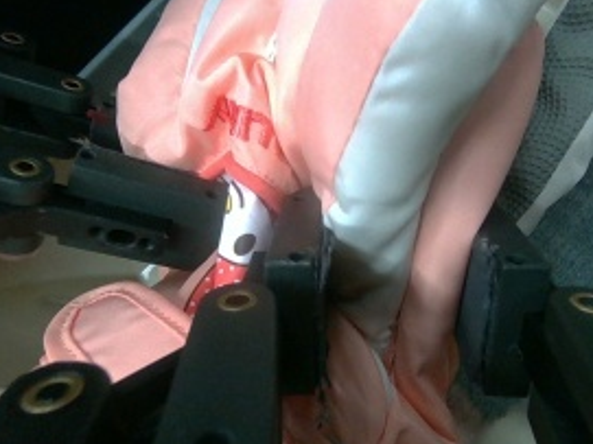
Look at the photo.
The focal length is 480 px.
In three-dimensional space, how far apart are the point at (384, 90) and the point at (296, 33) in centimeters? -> 2 cm
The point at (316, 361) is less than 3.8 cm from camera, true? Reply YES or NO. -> NO
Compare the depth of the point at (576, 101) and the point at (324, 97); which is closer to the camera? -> the point at (324, 97)
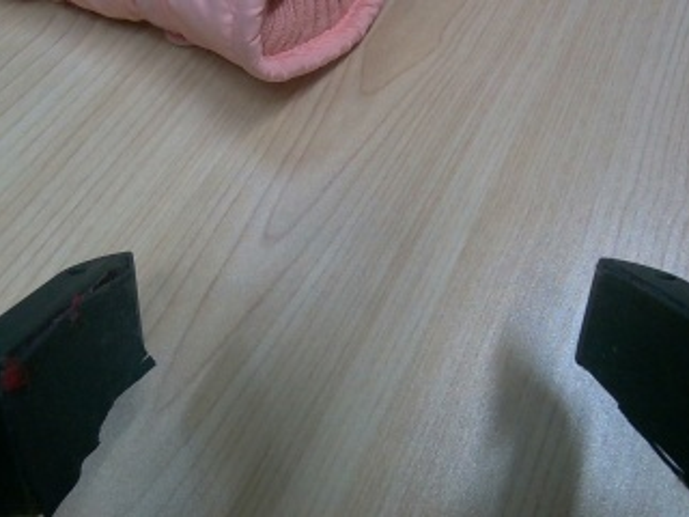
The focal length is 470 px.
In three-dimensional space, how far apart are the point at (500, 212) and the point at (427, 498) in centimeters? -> 7 cm
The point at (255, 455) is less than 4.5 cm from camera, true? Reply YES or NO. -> NO
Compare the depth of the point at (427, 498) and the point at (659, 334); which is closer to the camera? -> the point at (659, 334)
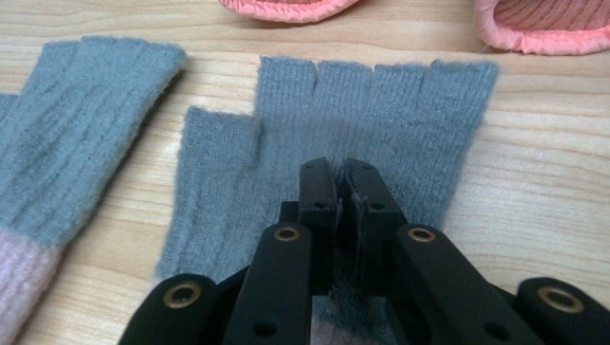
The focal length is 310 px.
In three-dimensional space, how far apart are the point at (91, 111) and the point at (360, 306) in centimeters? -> 14 cm
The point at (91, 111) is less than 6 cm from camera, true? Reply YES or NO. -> NO
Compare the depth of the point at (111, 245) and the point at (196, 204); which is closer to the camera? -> the point at (196, 204)
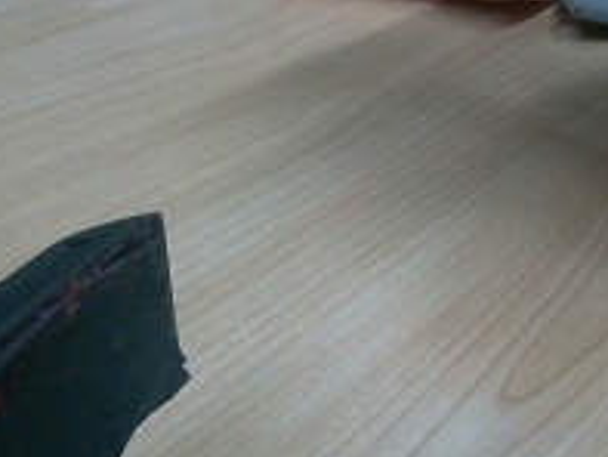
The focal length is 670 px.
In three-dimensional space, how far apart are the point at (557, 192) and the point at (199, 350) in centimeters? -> 11 cm
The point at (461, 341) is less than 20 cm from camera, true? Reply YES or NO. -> YES
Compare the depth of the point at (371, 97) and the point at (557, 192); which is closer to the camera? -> the point at (557, 192)
